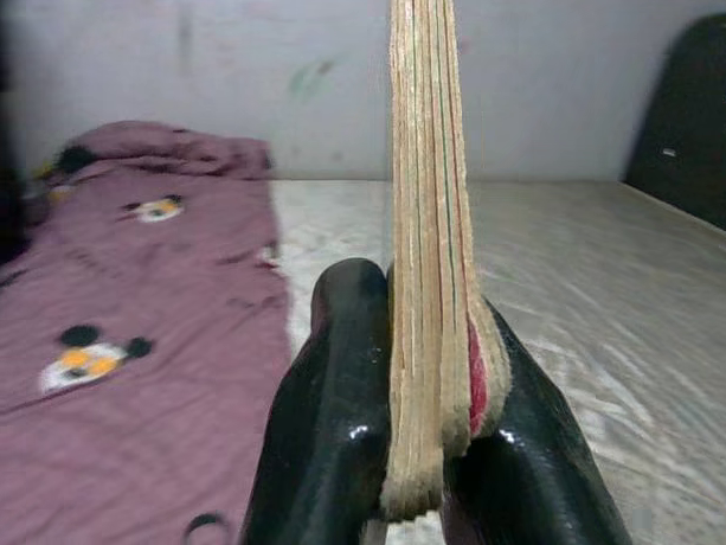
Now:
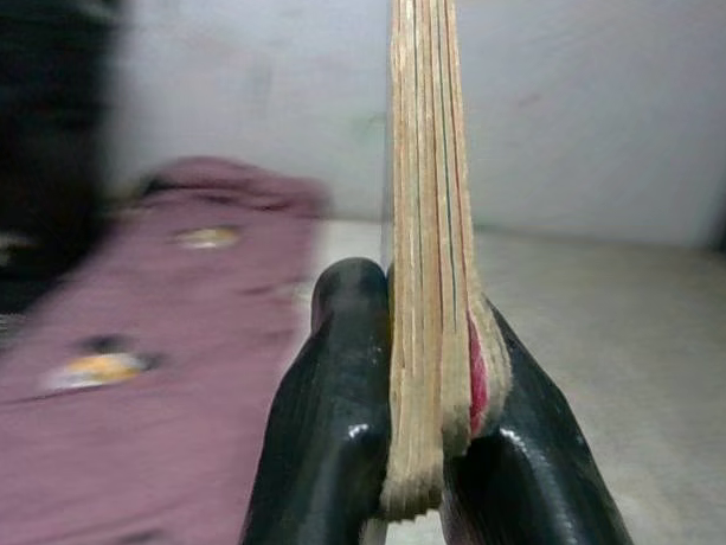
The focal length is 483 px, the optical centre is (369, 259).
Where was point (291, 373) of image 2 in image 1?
on the gripper
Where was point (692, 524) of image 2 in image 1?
[668, 411]
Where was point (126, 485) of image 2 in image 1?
[167, 474]
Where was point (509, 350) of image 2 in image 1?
on the gripper
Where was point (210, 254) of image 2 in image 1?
[164, 228]
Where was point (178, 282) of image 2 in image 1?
[140, 261]
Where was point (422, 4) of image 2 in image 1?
moved
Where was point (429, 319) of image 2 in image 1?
moved
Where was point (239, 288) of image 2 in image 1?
[210, 260]
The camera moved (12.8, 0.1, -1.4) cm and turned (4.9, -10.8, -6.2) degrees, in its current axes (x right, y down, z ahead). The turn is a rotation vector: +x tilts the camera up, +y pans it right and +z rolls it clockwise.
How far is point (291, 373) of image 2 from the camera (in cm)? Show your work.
In image 1: it moves with the camera, so can't triangulate
Depth ≈ 6.8 cm
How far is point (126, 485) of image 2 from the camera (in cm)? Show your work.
In image 1: (167, 474)
Lens distortion: small
Corrected for the turn = (167, 474) rotated by (-4.9, 10.8, 6.2) degrees = (238, 492)
Disparity in x = 238 - 126 = 112 px
Pixels from centre = 238 - 369 = -131 px
Depth = (focal length × move right - pixels from centre × move ahead) / disparity = (483 × 12.8 - (-131) × (-1.4)) / 112 = (6182.4 - 183.4) / 112 = 5999 / 112 = 53.6 cm
